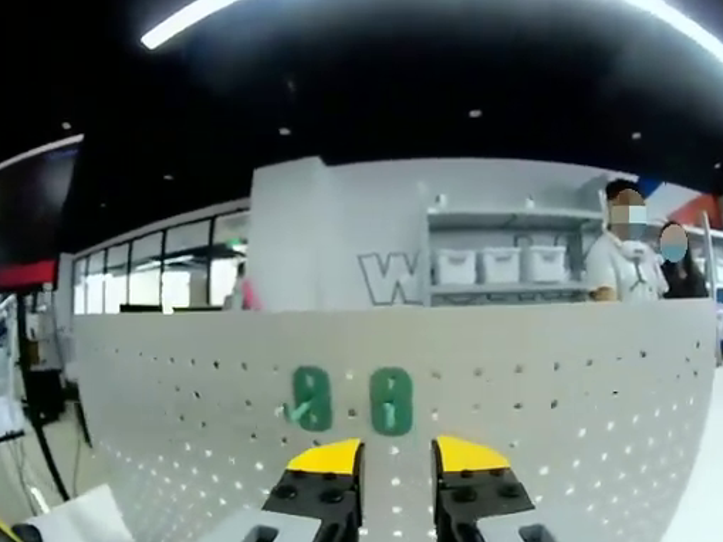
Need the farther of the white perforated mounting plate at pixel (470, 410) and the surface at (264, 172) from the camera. The surface at (264, 172) is more distant.
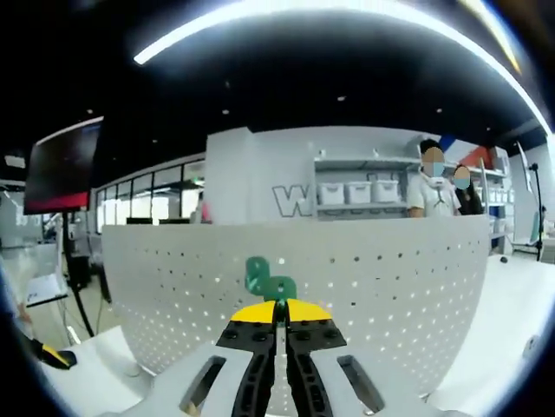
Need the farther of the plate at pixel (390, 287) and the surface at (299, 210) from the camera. The surface at (299, 210) is more distant.
